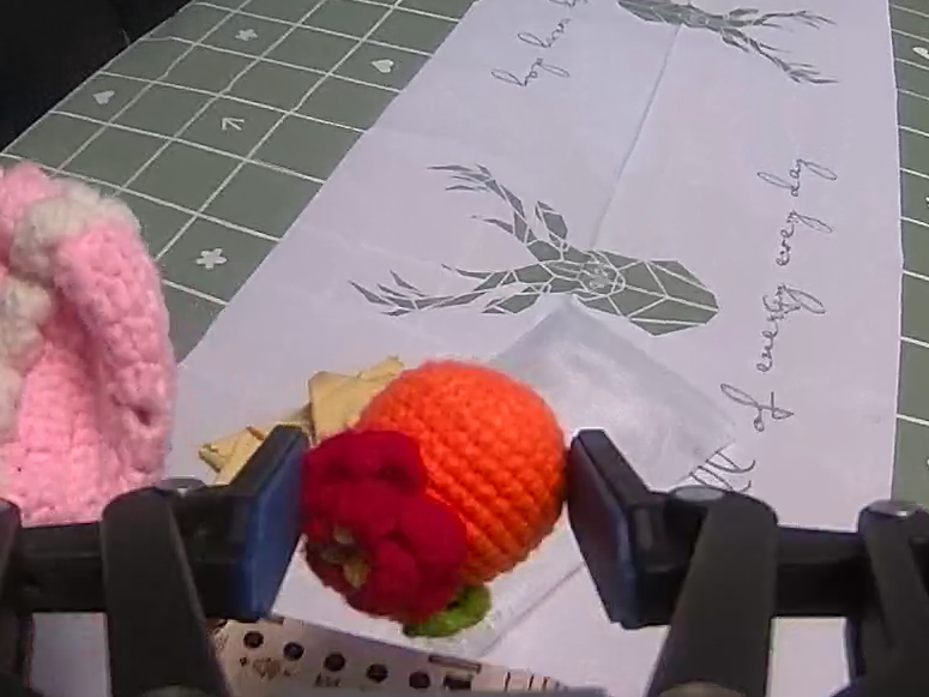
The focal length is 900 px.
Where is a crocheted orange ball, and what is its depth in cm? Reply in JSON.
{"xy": [486, 433], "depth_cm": 13.3}
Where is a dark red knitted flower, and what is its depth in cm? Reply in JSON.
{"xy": [385, 541], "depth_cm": 12.5}
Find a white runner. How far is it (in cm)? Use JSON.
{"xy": [651, 130], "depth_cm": 50.6}
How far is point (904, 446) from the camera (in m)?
0.339
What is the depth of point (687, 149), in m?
0.492
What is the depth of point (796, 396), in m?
0.361
